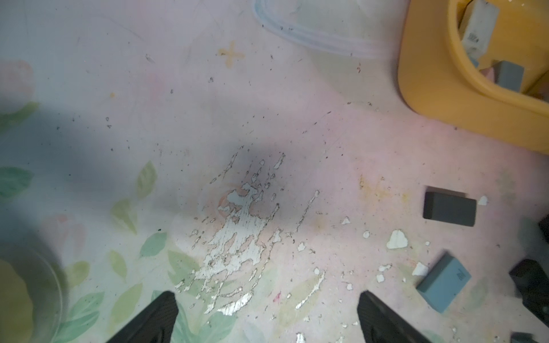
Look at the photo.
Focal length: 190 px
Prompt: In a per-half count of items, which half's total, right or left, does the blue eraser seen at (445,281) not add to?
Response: left

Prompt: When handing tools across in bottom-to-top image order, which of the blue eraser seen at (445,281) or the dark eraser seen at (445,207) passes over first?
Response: the blue eraser

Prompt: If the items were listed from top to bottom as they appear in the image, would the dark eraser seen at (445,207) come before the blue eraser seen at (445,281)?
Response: yes

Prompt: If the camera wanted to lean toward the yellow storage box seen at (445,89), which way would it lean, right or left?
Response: right

